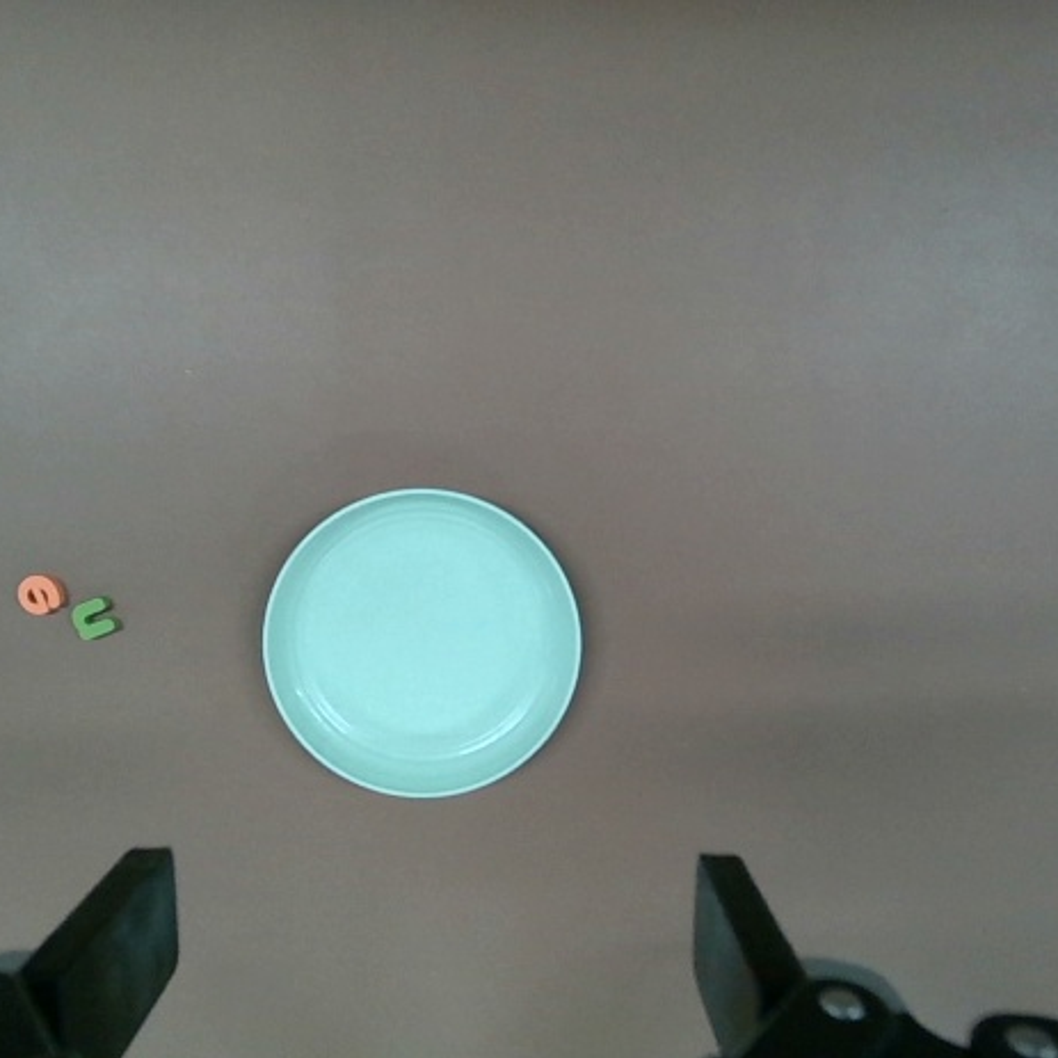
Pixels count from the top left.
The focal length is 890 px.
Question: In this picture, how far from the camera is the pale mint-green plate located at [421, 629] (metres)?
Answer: about 0.571 metres

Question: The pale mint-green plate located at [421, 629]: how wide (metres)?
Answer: about 0.197 metres

